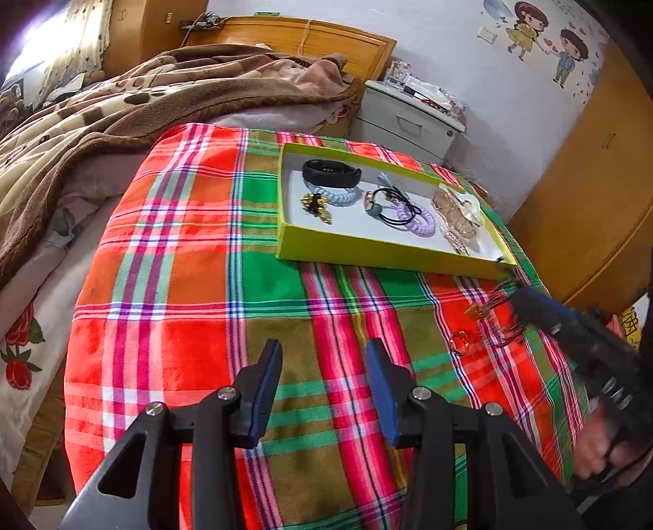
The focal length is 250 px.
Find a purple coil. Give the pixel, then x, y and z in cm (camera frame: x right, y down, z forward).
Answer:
(418, 219), at (11.4, -7.3, 27.6)

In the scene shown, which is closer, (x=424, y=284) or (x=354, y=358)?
(x=354, y=358)

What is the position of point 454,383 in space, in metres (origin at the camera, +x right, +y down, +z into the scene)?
(0.101, 0.079, 0.161)

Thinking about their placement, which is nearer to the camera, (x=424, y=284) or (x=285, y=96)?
(x=424, y=284)

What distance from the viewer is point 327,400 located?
134 millimetres

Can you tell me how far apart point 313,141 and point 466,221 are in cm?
23.9

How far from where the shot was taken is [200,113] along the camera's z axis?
14.03 inches

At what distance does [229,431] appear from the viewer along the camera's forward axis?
6.3cm

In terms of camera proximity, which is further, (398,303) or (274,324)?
(398,303)

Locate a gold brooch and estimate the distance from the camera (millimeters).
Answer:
(316, 206), 220 millimeters

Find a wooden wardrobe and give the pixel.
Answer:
[592,184]

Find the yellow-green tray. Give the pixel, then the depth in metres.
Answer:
[388,261], 0.200 metres

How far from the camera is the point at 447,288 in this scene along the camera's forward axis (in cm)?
22.2

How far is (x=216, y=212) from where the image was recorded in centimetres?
19.7

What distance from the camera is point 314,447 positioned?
0.378 feet

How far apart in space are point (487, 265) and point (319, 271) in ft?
0.592

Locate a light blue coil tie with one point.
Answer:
(334, 195)

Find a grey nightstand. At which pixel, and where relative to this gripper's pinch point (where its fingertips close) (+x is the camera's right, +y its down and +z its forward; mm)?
(408, 122), offset (317, -615, 624)

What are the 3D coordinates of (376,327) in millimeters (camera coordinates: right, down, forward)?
(38, 34, 174)

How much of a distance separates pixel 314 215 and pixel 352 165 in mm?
108

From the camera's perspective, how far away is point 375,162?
0.282 metres

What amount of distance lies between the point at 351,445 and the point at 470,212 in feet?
0.894

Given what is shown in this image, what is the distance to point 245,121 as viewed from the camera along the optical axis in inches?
16.92
